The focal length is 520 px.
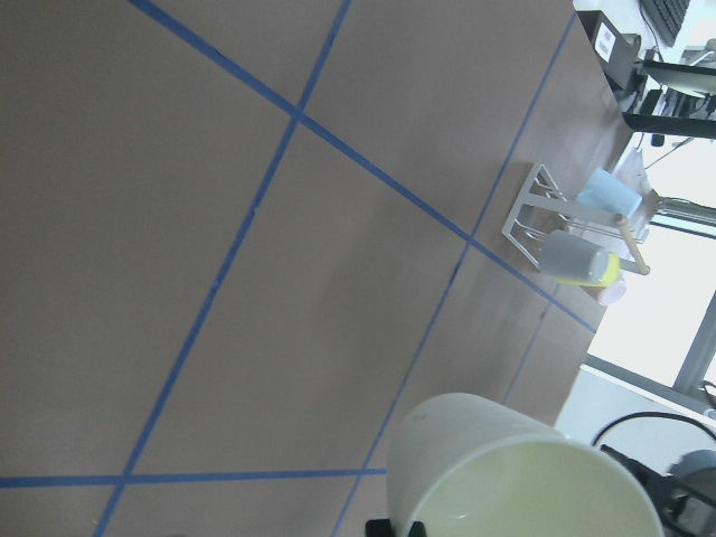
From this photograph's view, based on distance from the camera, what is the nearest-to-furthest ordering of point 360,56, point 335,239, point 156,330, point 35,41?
point 35,41, point 156,330, point 360,56, point 335,239

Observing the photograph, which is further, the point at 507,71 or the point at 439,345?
the point at 439,345

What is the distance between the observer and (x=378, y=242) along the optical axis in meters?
0.655

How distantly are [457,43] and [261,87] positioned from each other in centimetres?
29.3

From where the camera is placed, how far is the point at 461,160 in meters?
0.726

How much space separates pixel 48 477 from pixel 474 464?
1.293ft

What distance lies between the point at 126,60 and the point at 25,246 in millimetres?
157

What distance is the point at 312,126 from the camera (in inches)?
20.83

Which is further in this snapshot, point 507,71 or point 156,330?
point 507,71

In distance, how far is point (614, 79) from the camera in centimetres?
107.4

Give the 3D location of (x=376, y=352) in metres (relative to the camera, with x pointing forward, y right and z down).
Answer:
(0.723, 0.025, 0.113)

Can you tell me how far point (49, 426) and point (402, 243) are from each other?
0.439m

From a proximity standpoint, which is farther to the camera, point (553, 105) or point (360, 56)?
point (553, 105)

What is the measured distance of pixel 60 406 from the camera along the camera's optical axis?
0.434 metres

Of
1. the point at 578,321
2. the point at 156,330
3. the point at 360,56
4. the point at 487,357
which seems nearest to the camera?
the point at 156,330

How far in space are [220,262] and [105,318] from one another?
4.44 inches

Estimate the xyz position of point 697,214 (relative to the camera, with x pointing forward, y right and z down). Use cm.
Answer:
(132.2, 86.4, -14.6)

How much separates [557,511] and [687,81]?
1063 mm

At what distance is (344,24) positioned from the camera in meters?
0.517

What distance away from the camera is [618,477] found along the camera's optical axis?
211mm

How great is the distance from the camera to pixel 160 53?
0.404 meters

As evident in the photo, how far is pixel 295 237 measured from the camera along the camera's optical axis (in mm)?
558

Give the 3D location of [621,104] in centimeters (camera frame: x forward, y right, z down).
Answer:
(120.3, 60.9, -38.7)
